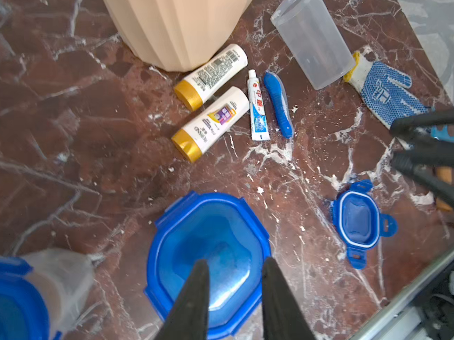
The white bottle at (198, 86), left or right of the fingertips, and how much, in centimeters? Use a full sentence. The lateral move that lines the hand up with the white bottle at (198, 86) is 5.0 cm to the left.
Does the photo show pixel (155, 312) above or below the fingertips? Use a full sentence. In the photo, pixel (155, 312) is below the fingertips.
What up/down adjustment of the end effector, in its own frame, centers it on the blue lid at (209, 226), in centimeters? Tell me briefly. The gripper should go 3.7 cm down.
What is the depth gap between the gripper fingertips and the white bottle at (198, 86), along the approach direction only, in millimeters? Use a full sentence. The axial distance from the jaws to the white bottle at (198, 86) is 256 mm.
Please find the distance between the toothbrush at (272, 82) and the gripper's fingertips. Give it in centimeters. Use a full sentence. The gap from the gripper tips to the toothbrush at (272, 82) is around 31.5 cm.
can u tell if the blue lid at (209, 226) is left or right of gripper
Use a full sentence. Relative to the end effector, the blue lid at (209, 226) falls on the left.
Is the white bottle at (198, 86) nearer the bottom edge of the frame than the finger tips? No.
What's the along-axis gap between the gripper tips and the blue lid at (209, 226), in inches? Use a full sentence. The forward distance from the fingertips along the approach axis to the blue lid at (209, 226) is 2.2 in.
